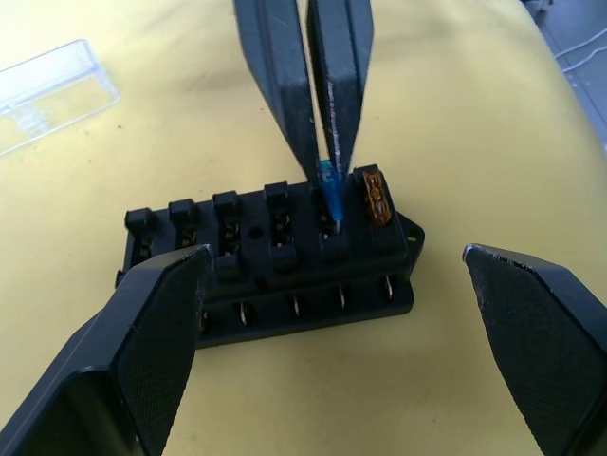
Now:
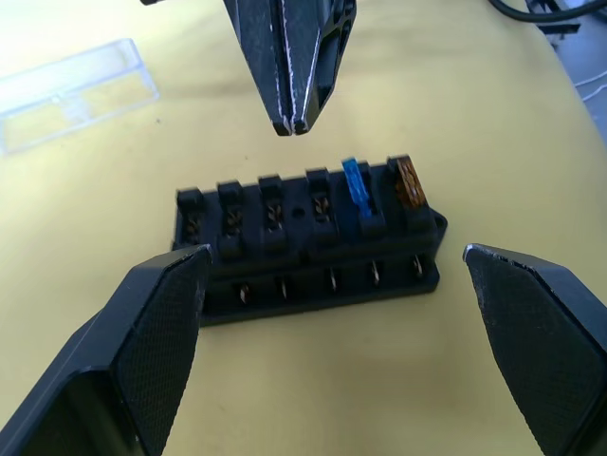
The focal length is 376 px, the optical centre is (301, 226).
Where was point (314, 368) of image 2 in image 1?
[282, 400]
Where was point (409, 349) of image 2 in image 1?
[383, 375]
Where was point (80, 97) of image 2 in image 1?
[37, 104]
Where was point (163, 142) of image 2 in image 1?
[124, 150]
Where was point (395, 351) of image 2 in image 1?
[369, 378]
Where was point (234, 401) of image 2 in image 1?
[197, 440]
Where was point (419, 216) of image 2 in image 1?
[385, 236]
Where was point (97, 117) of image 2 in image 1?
[55, 125]
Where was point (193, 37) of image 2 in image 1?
[157, 31]
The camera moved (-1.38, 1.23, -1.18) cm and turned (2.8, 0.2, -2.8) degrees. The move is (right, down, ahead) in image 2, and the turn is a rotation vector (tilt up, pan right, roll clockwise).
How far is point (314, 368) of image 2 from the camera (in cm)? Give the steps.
Match in image 1: (282, 400)
Lens distortion: small
With the camera's turn undone = (282, 400) rotated by (-2.8, -0.2, 2.8) degrees = (271, 422)
Disparity in y = 422 - 368 = 54 px
Pixels from centre = 422 - 226 = 196 px
Depth = (focal length * move down - pixels from centre * move ahead) / disparity = (376 * 1.23 - 196 * (-1.18)) / 54 = (462.48 - (-231.28)) / 54 = 693.76 / 54 = 12.8 cm
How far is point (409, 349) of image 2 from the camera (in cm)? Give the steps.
Match in image 1: (383, 375)
Lens distortion: small
With the camera's turn undone = (383, 375) rotated by (-2.8, -0.2, 2.8) degrees = (375, 400)
Disparity in y = 400 - 349 = 51 px
Pixels from centre = 400 - 226 = 174 px
Depth = (focal length * move down - pixels from centre * move ahead) / disparity = (376 * 1.23 - 174 * (-1.18)) / 51 = (462.48 - (-205.32)) / 51 = 667.8 / 51 = 13.1 cm
